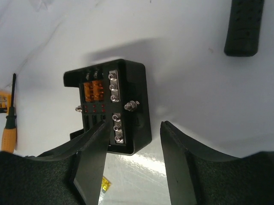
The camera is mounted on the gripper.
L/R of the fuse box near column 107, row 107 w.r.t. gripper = left
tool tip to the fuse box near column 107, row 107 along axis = 0.8 in
